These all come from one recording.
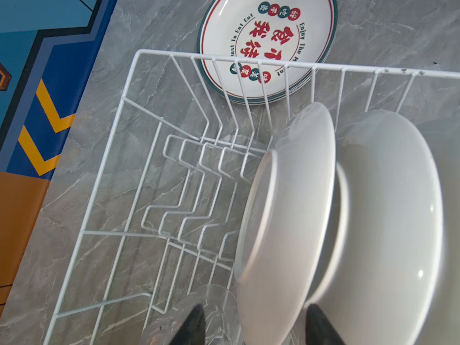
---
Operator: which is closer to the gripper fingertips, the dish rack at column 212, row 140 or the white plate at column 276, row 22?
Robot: dish rack
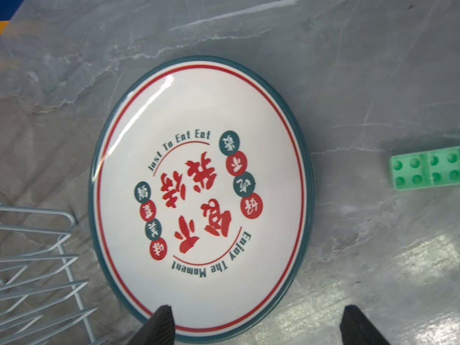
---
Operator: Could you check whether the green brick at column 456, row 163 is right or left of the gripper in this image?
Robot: right
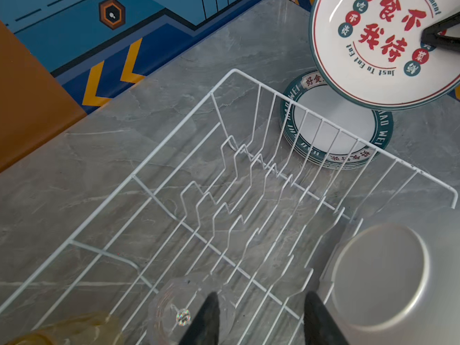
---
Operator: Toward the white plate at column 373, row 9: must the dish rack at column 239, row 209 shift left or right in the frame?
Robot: right
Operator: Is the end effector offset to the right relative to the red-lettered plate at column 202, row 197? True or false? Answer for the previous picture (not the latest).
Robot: true
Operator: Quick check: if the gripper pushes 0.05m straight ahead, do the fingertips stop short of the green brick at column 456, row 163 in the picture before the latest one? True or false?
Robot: true
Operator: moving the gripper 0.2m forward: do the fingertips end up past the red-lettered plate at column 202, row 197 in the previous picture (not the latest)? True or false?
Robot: true
